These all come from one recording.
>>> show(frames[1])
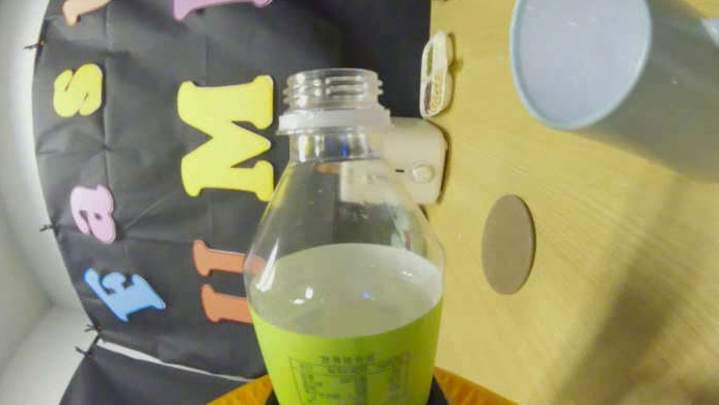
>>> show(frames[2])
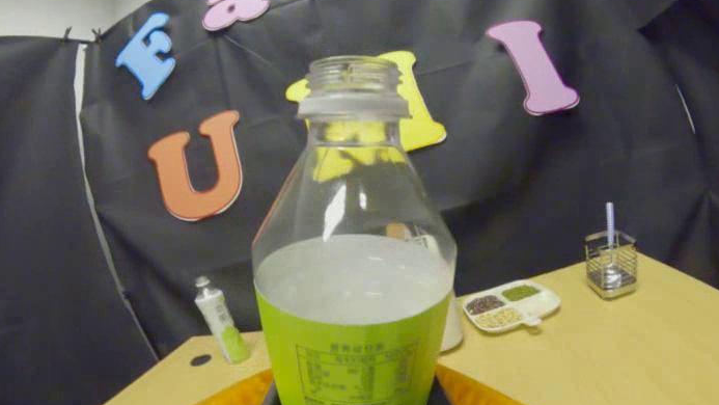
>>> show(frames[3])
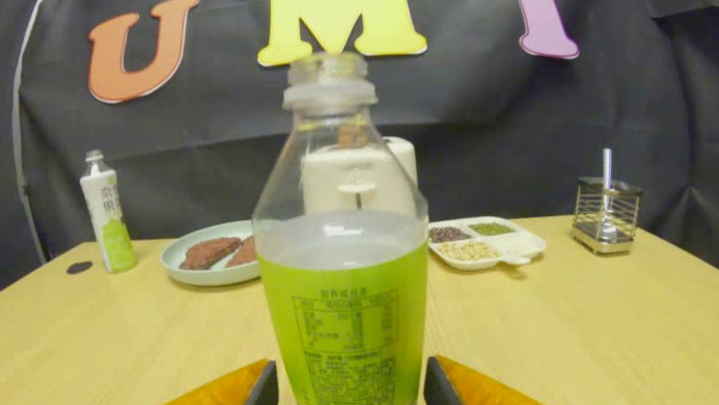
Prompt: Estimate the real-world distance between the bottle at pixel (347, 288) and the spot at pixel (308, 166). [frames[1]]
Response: 41 mm

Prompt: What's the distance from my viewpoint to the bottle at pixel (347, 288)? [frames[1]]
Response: 82 mm

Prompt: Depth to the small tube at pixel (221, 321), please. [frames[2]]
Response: 572 mm

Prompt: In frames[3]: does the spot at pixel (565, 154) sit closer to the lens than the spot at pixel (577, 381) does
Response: no

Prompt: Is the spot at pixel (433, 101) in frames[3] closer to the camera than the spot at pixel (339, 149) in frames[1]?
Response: no

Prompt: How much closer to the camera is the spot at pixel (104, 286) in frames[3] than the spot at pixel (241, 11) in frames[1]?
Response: 244 mm

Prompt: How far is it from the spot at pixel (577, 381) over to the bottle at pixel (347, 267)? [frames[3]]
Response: 209 mm

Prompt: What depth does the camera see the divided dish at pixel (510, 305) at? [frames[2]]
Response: 526 mm

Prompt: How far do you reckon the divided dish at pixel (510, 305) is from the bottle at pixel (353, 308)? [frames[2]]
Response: 550 mm

